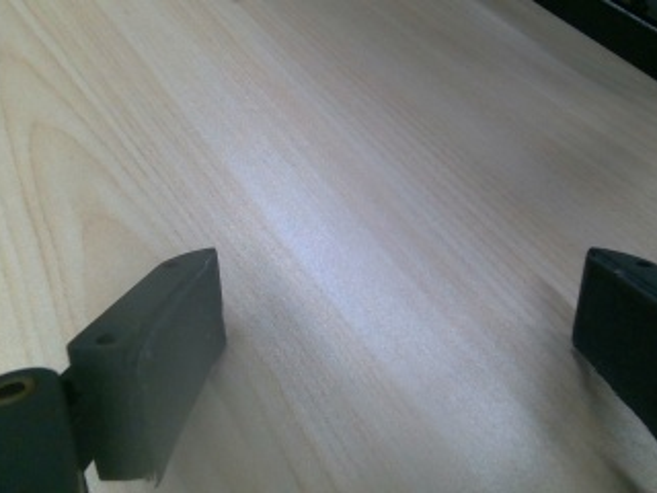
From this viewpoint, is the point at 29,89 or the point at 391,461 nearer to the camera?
the point at 391,461

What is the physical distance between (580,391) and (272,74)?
125 mm

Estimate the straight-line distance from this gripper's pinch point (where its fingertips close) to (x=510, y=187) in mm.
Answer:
41

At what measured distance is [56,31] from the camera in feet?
0.541

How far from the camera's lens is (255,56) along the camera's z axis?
15.1 cm

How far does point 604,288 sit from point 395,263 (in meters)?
0.047

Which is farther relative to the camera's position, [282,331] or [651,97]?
[651,97]

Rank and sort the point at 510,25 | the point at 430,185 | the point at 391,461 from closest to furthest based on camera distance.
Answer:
the point at 391,461, the point at 430,185, the point at 510,25

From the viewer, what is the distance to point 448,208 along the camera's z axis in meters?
0.117

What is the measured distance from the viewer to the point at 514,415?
0.299 ft

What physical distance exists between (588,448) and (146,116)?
0.146m

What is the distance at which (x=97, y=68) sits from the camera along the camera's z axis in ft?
0.504

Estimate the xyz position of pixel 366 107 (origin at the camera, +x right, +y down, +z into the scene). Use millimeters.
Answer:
(12, -42, 136)

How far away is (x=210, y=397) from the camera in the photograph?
0.323ft

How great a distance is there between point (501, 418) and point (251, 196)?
8.2 cm

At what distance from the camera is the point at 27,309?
112 millimetres

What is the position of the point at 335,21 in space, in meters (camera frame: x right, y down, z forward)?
(0.003, -0.080, 0.158)

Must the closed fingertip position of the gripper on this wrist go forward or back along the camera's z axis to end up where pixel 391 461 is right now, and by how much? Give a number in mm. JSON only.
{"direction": "back", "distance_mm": 22}

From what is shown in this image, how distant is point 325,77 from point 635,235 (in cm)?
10.1

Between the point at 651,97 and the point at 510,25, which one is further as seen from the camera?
the point at 510,25

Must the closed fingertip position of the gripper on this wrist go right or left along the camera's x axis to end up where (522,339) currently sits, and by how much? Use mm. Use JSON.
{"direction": "right", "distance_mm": 28}

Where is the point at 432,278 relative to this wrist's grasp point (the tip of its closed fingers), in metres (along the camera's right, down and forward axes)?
(0.009, 0.001, -0.004)

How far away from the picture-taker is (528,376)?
0.094 meters

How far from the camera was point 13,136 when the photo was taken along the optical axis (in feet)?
0.460

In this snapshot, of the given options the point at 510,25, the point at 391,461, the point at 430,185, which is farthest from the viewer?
the point at 510,25

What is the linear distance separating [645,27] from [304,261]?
12.6 cm

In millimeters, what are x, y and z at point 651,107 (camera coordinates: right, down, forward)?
(98, -42, 128)
